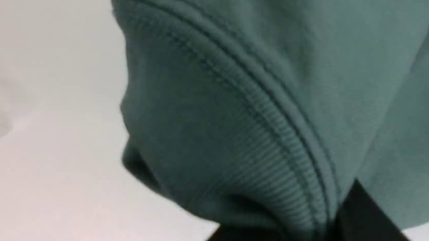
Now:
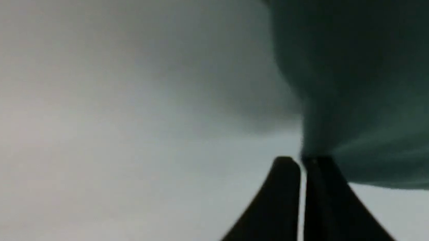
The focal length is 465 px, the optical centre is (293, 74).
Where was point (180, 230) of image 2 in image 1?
out of view
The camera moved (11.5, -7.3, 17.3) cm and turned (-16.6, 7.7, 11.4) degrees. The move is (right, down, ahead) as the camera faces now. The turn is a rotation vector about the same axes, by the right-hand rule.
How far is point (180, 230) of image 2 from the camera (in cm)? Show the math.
Match in image 1: out of view, so can't triangulate
Estimated depth ≈ 15.2 cm
